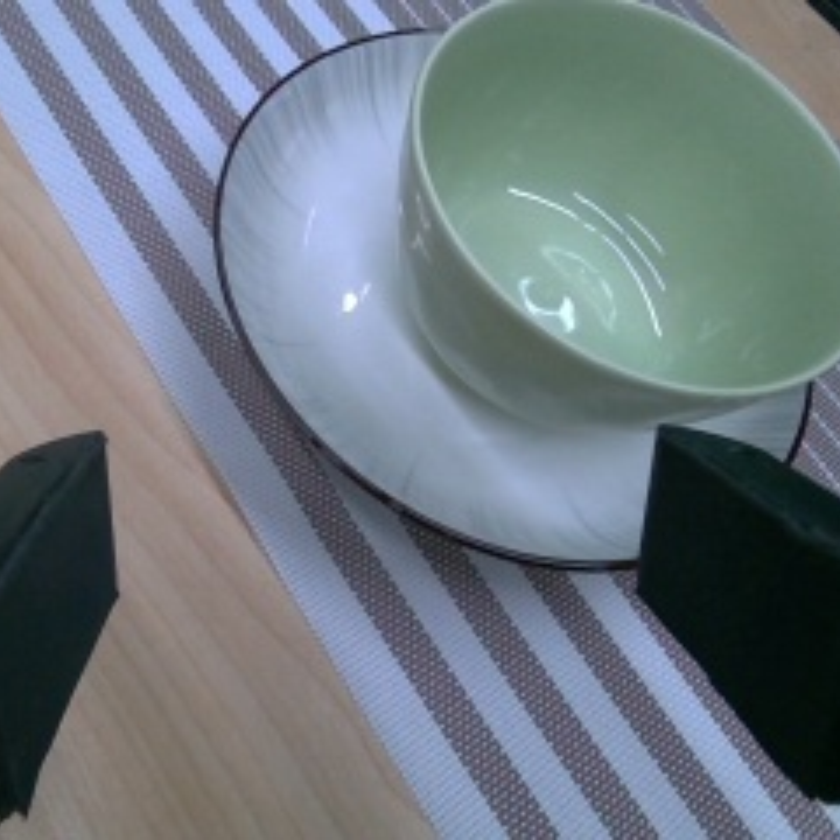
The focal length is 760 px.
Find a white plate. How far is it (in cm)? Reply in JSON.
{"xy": [533, 491], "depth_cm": 21.4}
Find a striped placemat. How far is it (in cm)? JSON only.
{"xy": [551, 722], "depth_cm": 19.9}
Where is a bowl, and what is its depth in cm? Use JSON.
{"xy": [642, 271], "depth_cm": 24.7}
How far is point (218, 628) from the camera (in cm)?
19.1
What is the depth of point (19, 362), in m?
0.208
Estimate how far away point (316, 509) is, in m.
0.208
